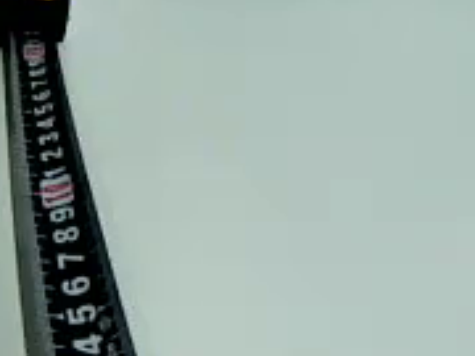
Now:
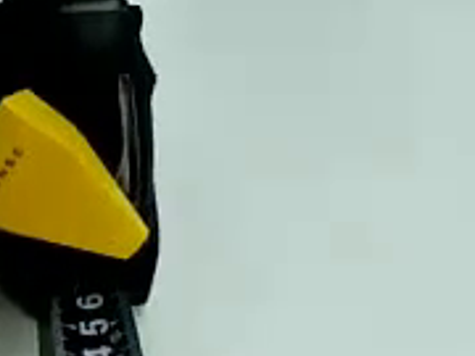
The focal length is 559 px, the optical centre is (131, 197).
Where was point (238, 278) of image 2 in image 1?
[121, 34]
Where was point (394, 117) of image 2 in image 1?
out of view
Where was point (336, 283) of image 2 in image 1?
[185, 38]
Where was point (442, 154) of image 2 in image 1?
out of view
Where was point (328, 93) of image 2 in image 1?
out of view
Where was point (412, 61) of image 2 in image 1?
out of view
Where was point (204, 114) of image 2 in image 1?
out of view
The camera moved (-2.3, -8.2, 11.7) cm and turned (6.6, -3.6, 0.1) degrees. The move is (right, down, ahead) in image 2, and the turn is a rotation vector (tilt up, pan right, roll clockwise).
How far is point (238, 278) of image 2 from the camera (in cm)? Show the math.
Match in image 1: (121, 34)
Lens distortion: too large to triangulate
Estimated depth ~ 18.6 cm
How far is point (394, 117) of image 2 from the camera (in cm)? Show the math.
Match in image 1: out of view, so can't triangulate
Estimated depth ~ 27.3 cm
